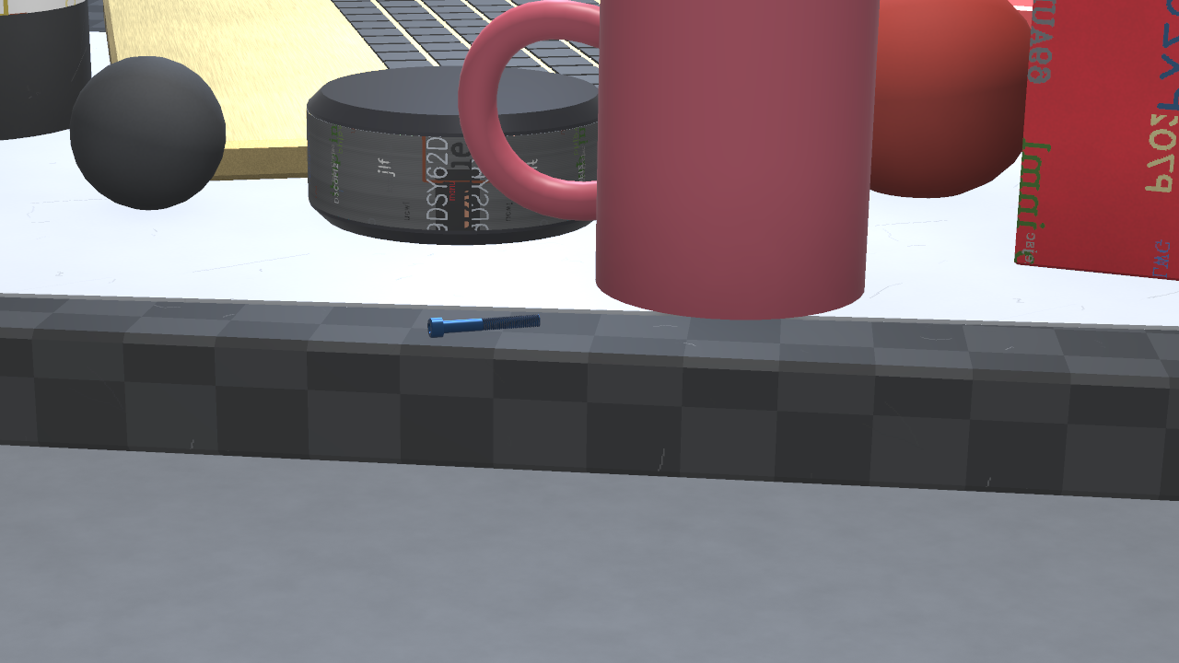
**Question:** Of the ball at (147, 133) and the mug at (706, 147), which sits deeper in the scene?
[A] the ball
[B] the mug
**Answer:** [A] the ball

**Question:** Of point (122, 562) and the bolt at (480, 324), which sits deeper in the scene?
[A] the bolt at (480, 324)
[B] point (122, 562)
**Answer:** [B] point (122, 562)

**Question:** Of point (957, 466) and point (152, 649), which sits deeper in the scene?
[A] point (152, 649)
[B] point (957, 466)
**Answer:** [A] point (152, 649)

